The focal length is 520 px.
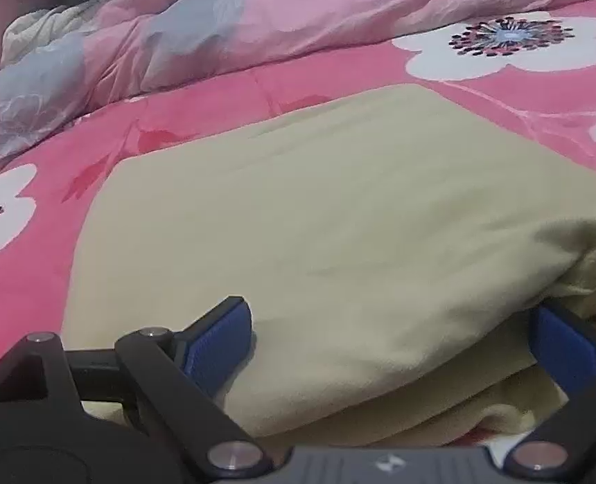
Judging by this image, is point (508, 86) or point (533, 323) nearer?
point (533, 323)

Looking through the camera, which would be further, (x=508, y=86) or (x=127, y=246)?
(x=508, y=86)

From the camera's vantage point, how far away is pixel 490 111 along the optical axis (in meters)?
0.341

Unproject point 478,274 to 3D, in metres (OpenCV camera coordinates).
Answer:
(0.050, 0.010, 0.138)

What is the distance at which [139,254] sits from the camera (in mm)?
210

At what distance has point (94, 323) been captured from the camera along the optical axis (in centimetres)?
17.6

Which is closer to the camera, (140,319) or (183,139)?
(140,319)

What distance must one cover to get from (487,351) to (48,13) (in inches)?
32.30

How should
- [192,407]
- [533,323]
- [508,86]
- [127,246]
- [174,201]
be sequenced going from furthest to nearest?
[508,86] → [174,201] → [127,246] → [533,323] → [192,407]

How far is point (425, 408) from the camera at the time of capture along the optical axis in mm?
140

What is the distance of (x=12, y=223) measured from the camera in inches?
16.45

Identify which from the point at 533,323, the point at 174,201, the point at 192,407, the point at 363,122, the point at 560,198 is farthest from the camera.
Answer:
the point at 363,122

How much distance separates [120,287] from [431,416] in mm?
122

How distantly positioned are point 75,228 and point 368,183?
25.4 centimetres

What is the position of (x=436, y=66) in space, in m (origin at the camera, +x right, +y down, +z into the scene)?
(0.128, -0.164, 0.451)

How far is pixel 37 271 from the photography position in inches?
12.84

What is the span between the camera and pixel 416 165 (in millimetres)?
224

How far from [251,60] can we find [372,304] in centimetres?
49.0

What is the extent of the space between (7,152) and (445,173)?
0.550 m

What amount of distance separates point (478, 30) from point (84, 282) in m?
0.498

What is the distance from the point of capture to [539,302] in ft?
0.438

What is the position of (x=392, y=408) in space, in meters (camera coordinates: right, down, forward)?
(0.025, 0.047, 0.138)

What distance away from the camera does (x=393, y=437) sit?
0.472 ft
